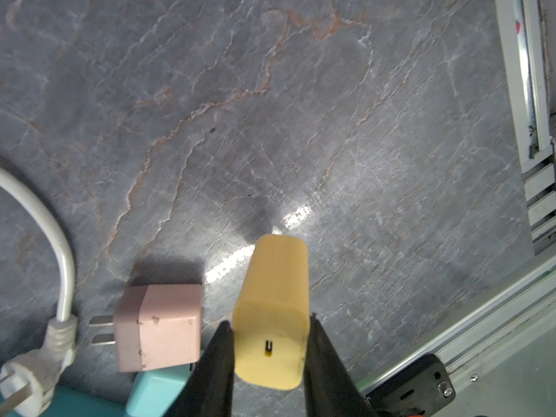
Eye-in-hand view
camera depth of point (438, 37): 148 mm.
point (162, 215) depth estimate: 138 mm.
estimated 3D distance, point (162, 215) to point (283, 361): 100 mm.
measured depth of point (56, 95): 107 mm.
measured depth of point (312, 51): 132 mm.
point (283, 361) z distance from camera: 88 mm.
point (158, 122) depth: 123 mm.
